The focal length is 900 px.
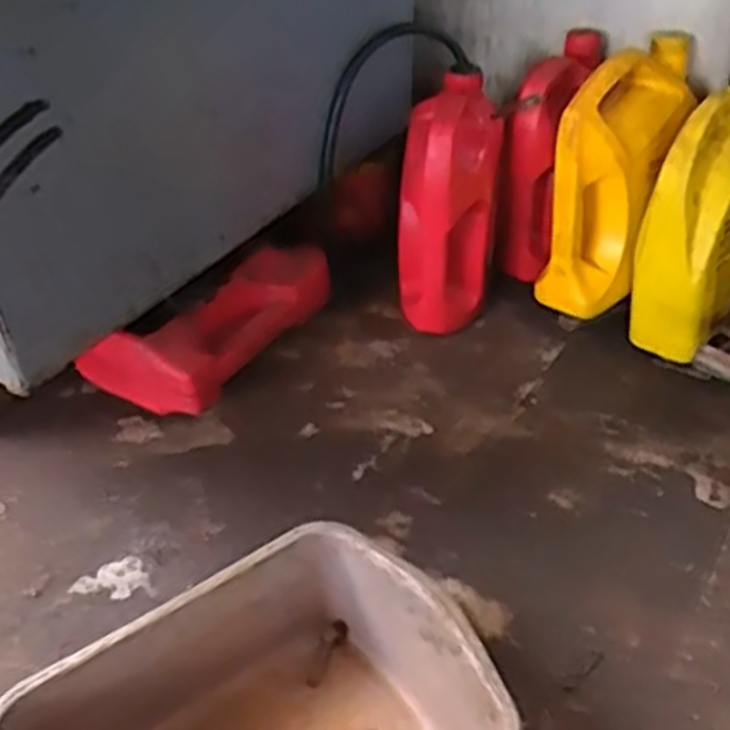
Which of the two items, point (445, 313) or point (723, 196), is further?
point (445, 313)

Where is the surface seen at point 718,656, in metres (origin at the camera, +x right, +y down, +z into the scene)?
(0.313, 0.258, 0.794)

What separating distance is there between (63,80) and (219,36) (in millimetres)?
175

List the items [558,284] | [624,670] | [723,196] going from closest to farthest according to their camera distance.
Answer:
[624,670], [723,196], [558,284]

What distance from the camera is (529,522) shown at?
89.3 centimetres

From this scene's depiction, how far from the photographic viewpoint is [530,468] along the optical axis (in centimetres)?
93.8

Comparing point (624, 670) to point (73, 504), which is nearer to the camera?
point (624, 670)

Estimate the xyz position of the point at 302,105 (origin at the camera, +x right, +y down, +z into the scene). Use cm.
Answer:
(-6.3, -26.3, 90.8)

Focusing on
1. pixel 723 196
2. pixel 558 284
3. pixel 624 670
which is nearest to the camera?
pixel 624 670

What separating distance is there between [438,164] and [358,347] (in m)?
0.264

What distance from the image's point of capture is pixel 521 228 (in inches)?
42.86

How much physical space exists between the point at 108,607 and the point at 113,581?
0.082ft

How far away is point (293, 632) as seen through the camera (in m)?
0.787

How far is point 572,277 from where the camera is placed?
3.362 ft

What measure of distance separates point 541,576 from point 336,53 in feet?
1.836

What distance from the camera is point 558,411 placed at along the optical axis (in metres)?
0.998

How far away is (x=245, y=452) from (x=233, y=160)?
31.2cm

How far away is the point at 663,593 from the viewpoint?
0.839 m

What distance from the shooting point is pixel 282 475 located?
3.095ft

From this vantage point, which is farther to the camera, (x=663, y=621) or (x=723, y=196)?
(x=723, y=196)

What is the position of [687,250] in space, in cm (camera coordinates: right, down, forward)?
(34.1, -12.1, 93.8)

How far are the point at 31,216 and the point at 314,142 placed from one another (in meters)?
0.325

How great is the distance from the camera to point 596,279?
1024mm
